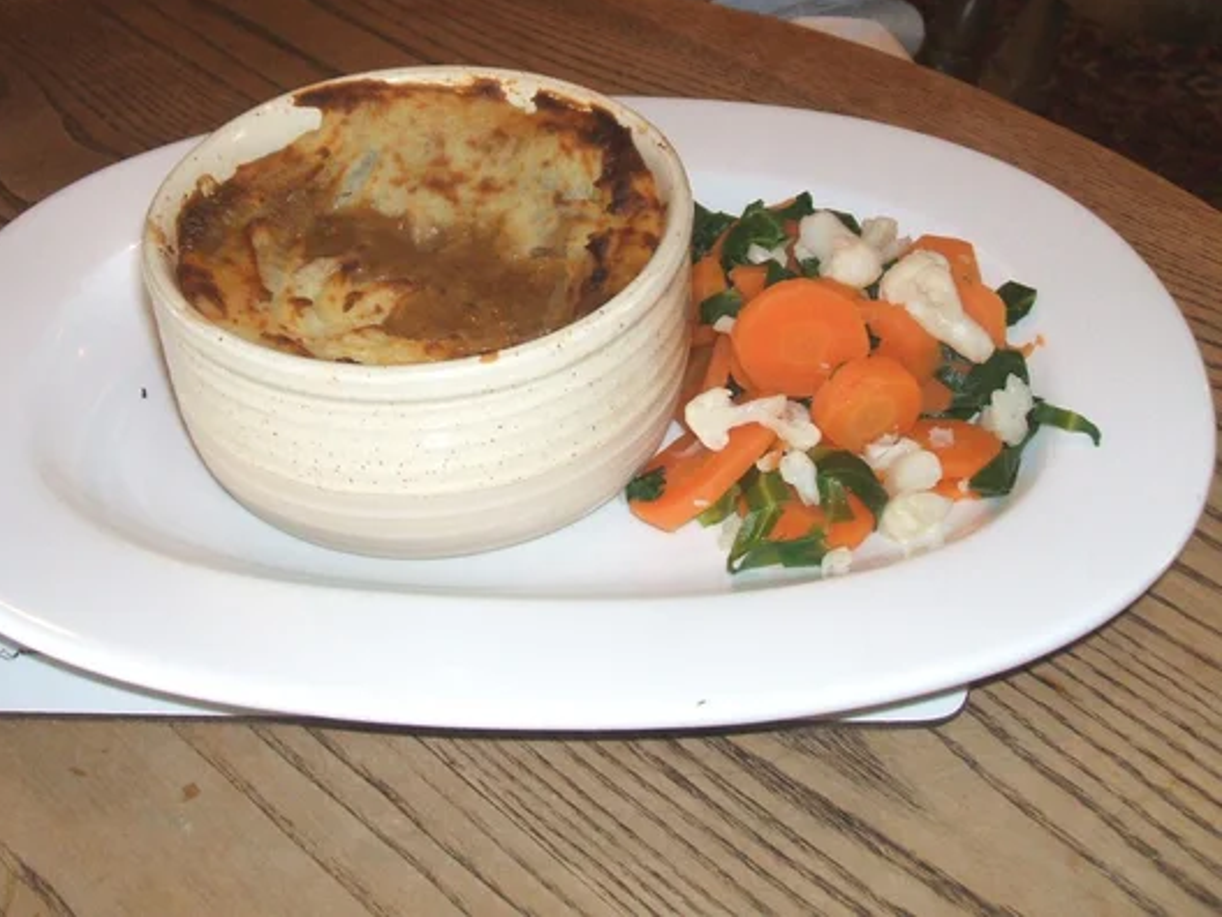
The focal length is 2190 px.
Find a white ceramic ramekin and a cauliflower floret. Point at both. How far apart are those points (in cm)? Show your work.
White ceramic ramekin: at (429, 415), depth ~ 48.8 cm
Cauliflower floret: at (762, 411), depth ~ 53.7 cm
Difference in the image plane ~ 7.9 cm
Depth difference = 53.7 - 48.8 = 4.9 cm
Straight-line distance = sqrt(difference in the image plane**2 + depth difference**2) = sqrt(7.9**2 + 4.9**2) = 9.3 cm
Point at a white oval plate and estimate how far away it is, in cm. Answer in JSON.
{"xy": [589, 600], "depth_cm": 48.6}
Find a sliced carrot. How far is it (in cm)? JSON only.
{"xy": [700, 475], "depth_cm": 53.4}
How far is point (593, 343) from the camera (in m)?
0.49
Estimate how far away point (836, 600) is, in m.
0.48
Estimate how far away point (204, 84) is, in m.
0.72
